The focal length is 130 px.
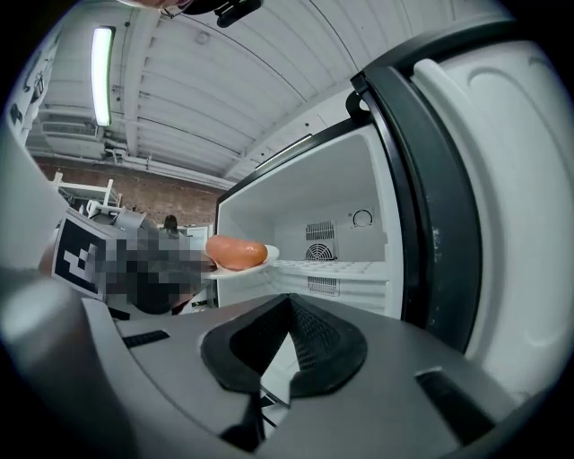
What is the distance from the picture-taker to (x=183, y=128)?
1491 millimetres

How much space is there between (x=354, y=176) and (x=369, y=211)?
126 mm

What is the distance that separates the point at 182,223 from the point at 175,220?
0.857m

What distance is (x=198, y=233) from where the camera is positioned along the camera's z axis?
1.724 m

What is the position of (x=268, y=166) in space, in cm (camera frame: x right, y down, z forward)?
(-3.4, -10.4, 21.4)

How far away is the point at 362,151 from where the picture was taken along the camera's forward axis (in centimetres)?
14.3

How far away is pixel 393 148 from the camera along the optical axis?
0.311 feet

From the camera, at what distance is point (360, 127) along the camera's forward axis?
0.115m

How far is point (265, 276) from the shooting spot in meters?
0.424

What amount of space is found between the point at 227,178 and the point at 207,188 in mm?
507

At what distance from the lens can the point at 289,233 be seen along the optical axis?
43.8 centimetres

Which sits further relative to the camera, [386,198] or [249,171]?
[249,171]

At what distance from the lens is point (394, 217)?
103 mm

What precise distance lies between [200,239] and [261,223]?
169.2cm

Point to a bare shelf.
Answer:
(345, 266)

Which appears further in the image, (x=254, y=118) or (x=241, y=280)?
(x=254, y=118)

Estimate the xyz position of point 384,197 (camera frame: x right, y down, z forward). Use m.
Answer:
(0.089, -0.029, 0.110)
